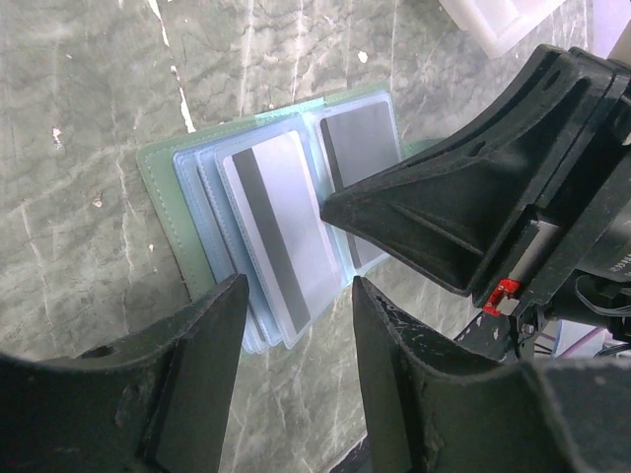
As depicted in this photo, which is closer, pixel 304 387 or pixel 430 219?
pixel 430 219

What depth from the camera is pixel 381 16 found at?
0.762ft

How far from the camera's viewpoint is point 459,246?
0.178 m

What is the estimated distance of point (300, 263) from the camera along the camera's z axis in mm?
184

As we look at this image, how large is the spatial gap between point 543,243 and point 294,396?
144 mm

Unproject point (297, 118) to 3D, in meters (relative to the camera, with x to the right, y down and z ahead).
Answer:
(-0.009, -0.060, 0.191)

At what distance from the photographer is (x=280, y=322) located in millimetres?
170

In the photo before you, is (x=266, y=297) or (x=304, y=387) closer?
(x=266, y=297)

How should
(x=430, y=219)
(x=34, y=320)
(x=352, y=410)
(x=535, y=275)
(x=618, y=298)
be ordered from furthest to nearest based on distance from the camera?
(x=618, y=298) > (x=352, y=410) > (x=430, y=219) > (x=535, y=275) > (x=34, y=320)

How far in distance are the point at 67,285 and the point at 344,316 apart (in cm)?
14.5

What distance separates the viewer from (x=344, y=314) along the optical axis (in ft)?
0.755

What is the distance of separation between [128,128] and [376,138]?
0.130m

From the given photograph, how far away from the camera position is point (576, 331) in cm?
51.3

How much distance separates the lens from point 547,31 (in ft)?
1.340

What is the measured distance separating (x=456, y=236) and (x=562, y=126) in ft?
0.189

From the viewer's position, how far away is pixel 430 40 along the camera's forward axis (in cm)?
26.8

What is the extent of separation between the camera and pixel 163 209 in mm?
155

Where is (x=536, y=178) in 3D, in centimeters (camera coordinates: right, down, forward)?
(8.1, -2.2, 14.0)

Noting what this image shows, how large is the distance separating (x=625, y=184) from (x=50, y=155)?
19.0 cm

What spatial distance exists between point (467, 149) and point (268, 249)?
92 mm

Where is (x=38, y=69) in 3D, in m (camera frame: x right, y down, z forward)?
(-0.090, -0.056, 0.125)

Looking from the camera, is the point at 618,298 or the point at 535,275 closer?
the point at 535,275

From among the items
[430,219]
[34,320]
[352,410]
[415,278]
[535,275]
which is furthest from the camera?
[415,278]
